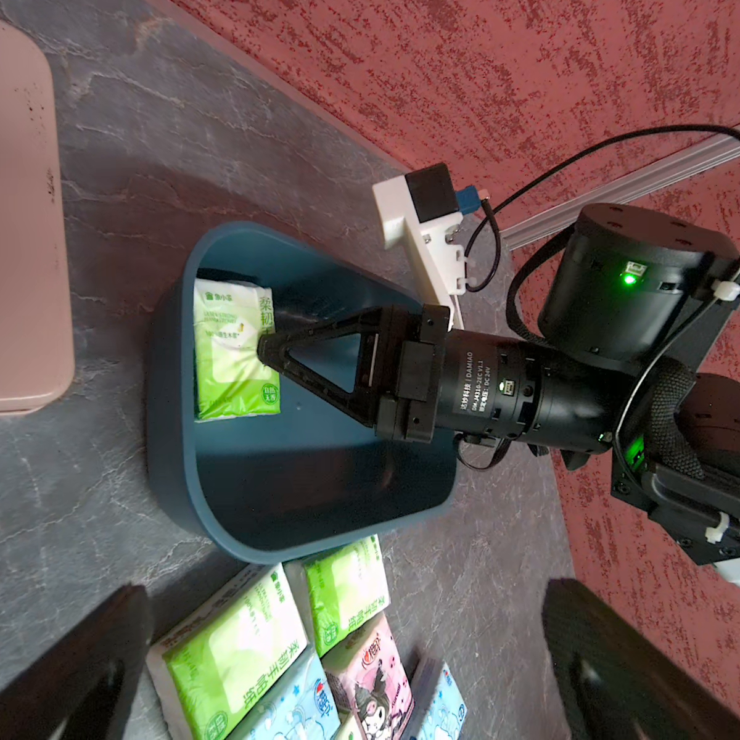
- Quick one: is the green packet @ column 214, row 664 leftward of the tool tip? (Y/N)
- Y
- how far do I still have to push forward to be even with the dark teal storage box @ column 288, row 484
Answer in inches. Tell me briefly.
- 6.3 inches along the approach axis.
- I need to line up with the dark teal storage box. How far sideways? Answer in inches. Tell me briefly.
- Probably 1.6 inches to the left.
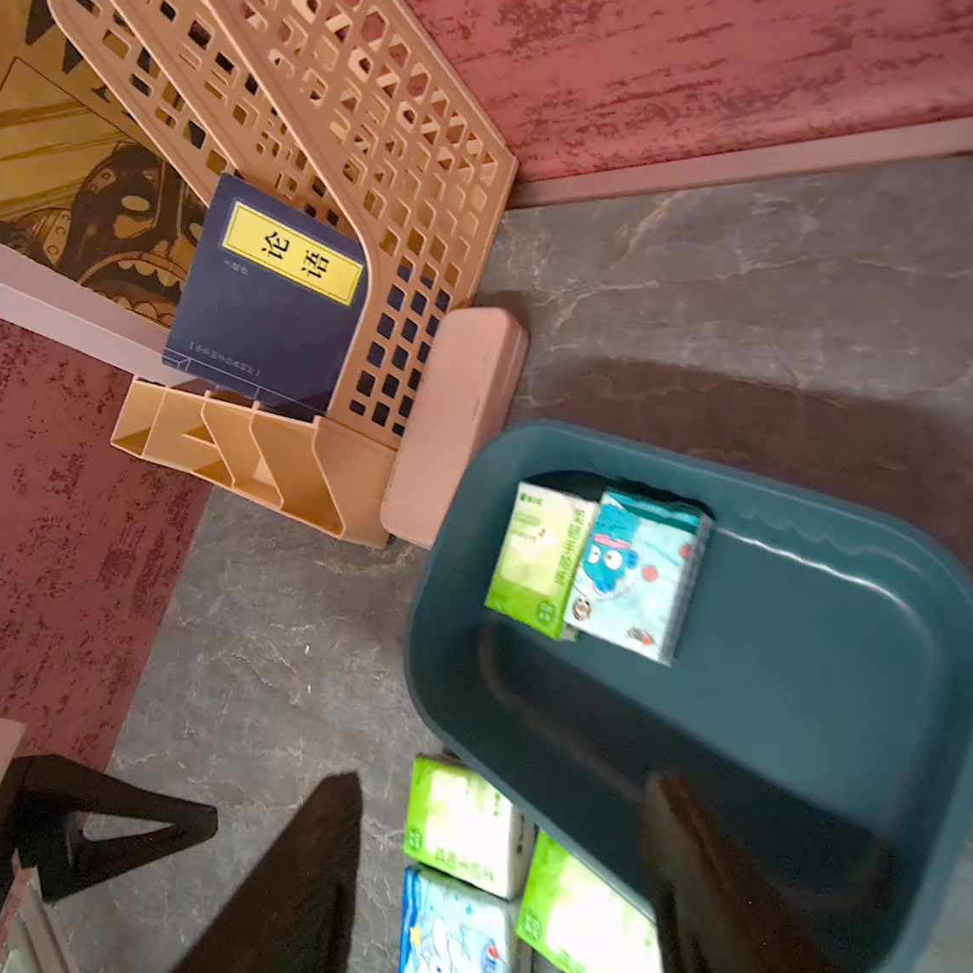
- Quick one: is the green plastic-wrapped tissue packet @ column 467, row 836 leftward of the tool tip? (Y/N)
- Y
- how far do I still have to push forward to be even with the green plastic-wrapped tissue packet @ column 467, row 836
Answer in inches. Tell me briefly.
- 5.3 inches along the approach axis.
